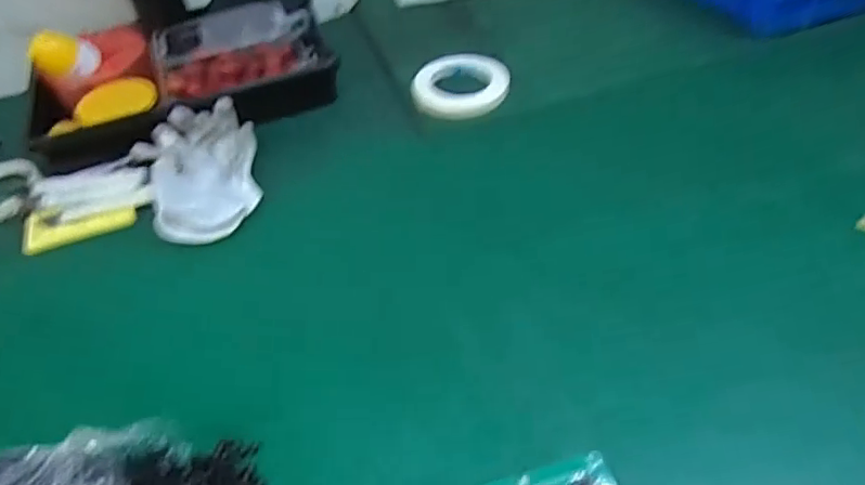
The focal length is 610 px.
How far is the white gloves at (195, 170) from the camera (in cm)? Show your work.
Edge pixels: (220, 97), (219, 240)
Real size: about 15.5 cm
Size in the image = sqrt((220 - 219)^2 + (240 - 97)^2) = 143 px
Depth = focal length * real size / size in the image = 610 * 15.5 / 143 = 66.1 cm
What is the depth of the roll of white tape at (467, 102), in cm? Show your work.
Edge pixels: (409, 88), (509, 87)
Real size: about 12.6 cm
Size in the image = sqrt((509 - 409)^2 + (88 - 87)^2) = 100 px
Depth = focal length * real size / size in the image = 610 * 12.6 / 100 = 76.9 cm
